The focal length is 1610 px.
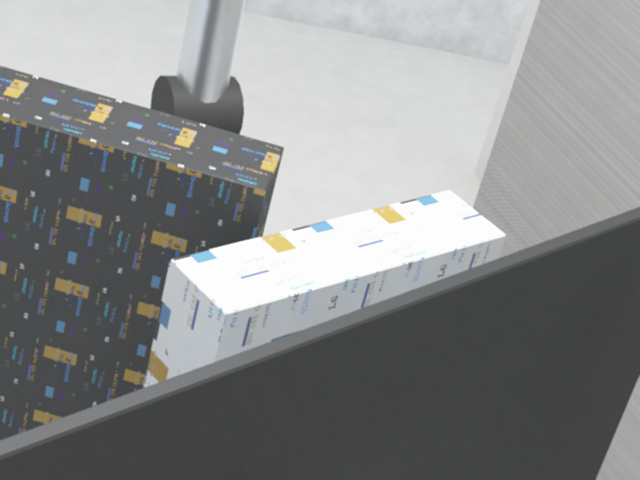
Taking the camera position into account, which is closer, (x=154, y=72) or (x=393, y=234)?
(x=393, y=234)

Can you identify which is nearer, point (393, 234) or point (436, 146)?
point (393, 234)

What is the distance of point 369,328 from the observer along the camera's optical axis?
2.091ft

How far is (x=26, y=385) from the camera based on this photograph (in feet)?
3.27

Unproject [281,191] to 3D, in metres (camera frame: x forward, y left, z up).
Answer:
(3.017, 0.072, 0.091)

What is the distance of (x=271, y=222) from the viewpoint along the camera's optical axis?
291.9 centimetres

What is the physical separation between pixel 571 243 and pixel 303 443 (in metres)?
0.16

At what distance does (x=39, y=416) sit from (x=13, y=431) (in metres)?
0.02

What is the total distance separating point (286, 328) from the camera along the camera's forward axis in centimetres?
86.9

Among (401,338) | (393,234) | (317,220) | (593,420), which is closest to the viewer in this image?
(401,338)

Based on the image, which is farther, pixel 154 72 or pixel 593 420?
pixel 154 72

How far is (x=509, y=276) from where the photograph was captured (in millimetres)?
694

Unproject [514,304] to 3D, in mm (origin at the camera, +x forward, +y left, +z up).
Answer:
(712, -86, -29)

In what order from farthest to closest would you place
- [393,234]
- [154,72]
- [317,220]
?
1. [154,72]
2. [317,220]
3. [393,234]

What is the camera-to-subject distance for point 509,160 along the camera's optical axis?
4.829 ft

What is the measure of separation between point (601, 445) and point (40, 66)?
8.153 feet

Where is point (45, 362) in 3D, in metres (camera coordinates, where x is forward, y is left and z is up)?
(0.986, 0.168, -0.075)

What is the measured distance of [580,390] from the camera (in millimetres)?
814

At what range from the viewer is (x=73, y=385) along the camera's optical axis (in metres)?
0.99

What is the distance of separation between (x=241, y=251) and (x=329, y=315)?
0.06 m

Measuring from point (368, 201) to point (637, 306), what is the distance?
7.402 feet

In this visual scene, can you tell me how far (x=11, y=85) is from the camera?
36.63 inches

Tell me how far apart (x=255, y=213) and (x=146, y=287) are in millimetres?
87
